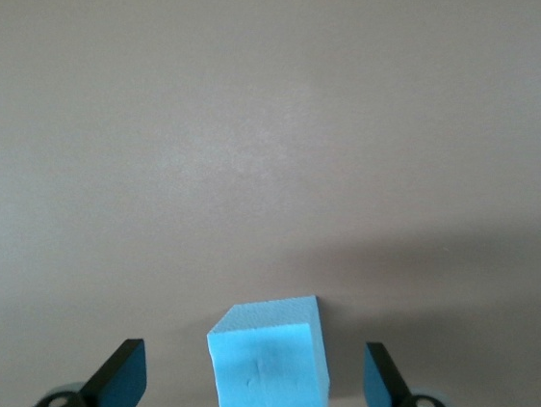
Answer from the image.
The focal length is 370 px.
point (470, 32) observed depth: 0.232 meters
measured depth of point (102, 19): 0.276 meters
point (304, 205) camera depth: 0.253 meters
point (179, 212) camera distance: 0.268 meters
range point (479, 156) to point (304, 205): 0.116 meters
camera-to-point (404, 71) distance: 0.240 meters
